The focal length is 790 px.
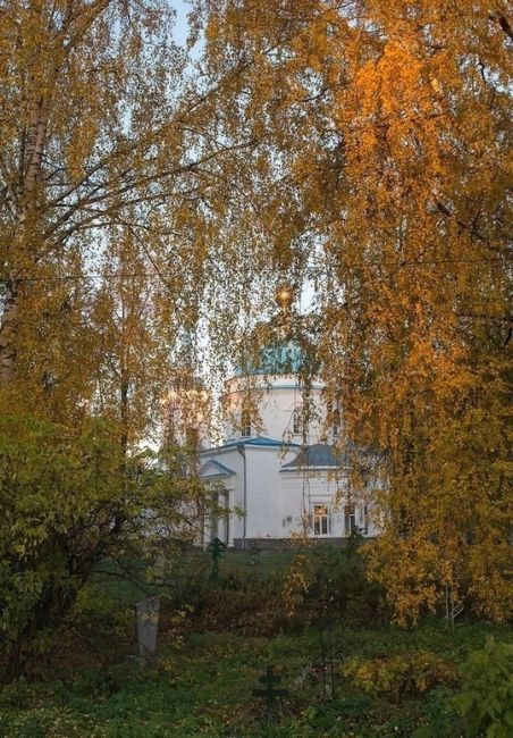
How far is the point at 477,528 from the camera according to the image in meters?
5.95

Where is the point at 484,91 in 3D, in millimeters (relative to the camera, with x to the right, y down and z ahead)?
(2014, -2456, 7004)

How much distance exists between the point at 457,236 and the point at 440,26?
1.70 meters

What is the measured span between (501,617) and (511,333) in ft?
8.68

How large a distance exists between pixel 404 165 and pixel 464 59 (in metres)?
1.78

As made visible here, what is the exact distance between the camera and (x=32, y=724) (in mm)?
5238

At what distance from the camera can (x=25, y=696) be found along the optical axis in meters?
6.12

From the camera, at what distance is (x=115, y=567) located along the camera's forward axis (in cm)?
672

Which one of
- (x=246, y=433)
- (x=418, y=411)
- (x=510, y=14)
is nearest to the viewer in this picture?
(x=418, y=411)

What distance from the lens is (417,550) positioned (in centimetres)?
539

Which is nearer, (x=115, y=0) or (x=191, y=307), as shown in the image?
(x=191, y=307)

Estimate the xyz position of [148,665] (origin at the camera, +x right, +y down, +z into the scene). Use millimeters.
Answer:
(-1015, 2779, 7410)

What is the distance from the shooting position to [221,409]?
28.0 feet

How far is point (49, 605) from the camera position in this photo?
6.34 metres

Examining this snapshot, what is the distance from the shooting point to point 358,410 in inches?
235

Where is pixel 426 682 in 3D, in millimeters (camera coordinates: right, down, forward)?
(1265, 2339, 5898)

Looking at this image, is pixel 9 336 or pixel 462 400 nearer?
pixel 462 400

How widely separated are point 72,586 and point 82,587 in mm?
255

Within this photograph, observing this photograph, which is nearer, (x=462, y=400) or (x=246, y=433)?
(x=462, y=400)

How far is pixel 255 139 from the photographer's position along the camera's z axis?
29.1 ft

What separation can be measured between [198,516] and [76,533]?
3.64 ft

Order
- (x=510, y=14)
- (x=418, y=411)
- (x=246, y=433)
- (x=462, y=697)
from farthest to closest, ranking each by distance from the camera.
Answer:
(x=246, y=433) → (x=510, y=14) → (x=418, y=411) → (x=462, y=697)

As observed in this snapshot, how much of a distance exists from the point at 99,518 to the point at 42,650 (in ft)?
3.59
